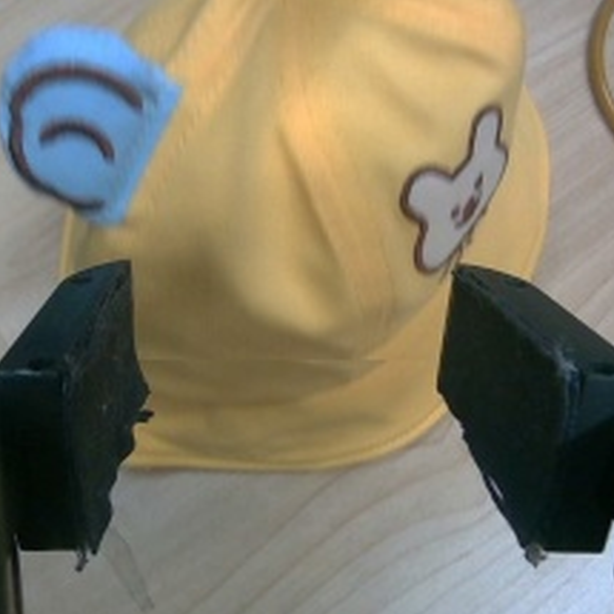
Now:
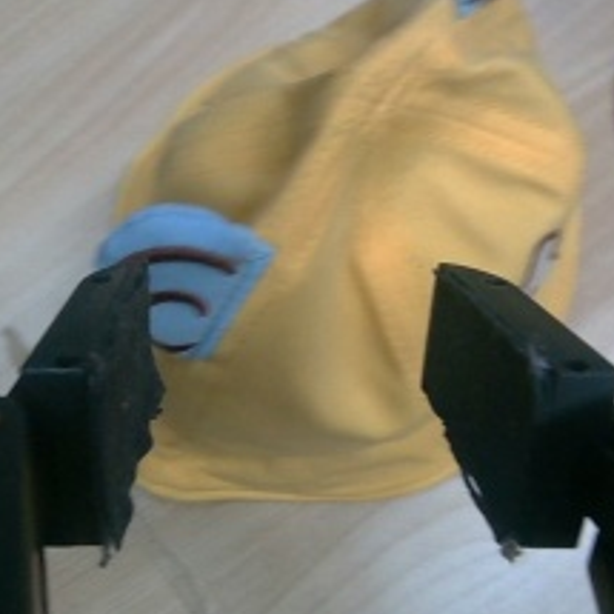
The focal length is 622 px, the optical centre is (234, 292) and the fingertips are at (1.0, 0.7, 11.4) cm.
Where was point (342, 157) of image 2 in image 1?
out of view
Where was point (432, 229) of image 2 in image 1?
[364, 100]
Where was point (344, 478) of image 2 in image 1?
[296, 439]
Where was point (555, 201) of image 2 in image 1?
[494, 72]
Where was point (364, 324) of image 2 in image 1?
[292, 200]
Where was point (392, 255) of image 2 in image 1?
[321, 124]
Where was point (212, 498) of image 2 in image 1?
[155, 465]
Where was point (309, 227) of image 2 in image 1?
[219, 64]
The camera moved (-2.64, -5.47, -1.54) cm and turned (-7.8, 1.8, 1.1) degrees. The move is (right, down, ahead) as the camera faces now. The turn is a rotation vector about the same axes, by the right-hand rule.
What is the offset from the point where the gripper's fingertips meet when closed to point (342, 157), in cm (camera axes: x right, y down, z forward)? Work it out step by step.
In image 1: out of view, so can't triangulate
Estimated depth ~ 14.5 cm
Right of the camera = (x - centre x) * depth / focal length = (342 - 234) * 14.5 / 622 = 2.5 cm
Down from the camera = (y - centre y) * depth / focal length = (157 - 292) * 14.5 / 622 = -3.1 cm
From the fingertips = (right, down, depth) - fingertips = (2.5, -3.1, 14.5) - (1.0, 0.7, 11.4) = (1.5, -3.8, 3.1) cm
Would the fingertips close on that exact spot? no
